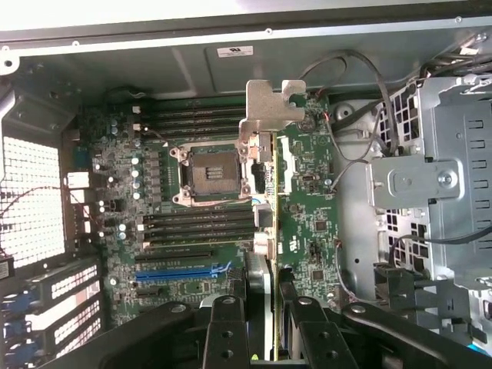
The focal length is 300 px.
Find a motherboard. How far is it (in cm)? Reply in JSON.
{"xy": [181, 190], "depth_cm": 35.6}
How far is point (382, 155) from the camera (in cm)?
36.7
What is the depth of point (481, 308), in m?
0.27
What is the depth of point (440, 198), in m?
0.29
